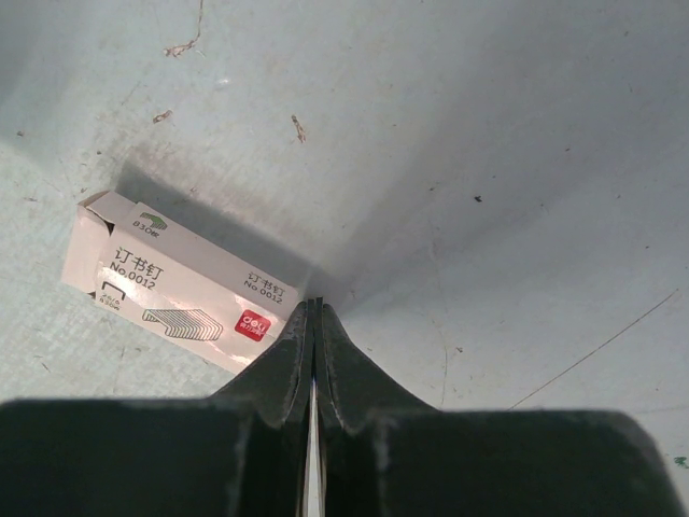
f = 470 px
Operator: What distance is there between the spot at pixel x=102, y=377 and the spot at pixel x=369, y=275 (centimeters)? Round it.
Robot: about 11 centimeters
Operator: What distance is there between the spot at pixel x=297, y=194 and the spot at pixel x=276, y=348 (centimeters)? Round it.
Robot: about 5 centimeters
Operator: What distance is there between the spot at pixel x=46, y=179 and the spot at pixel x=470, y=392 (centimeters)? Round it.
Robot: about 15 centimeters
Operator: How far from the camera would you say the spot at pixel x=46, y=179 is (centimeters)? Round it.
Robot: about 13 centimeters
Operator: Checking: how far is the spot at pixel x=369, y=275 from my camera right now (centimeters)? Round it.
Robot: about 14 centimeters
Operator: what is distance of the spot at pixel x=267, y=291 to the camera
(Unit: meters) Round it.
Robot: about 0.13 meters
